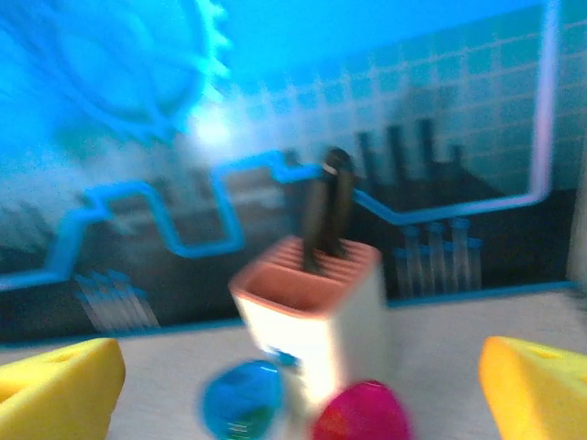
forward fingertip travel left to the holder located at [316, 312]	194 millimeters
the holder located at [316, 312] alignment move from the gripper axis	18 millimeters right; 148 millimeters down
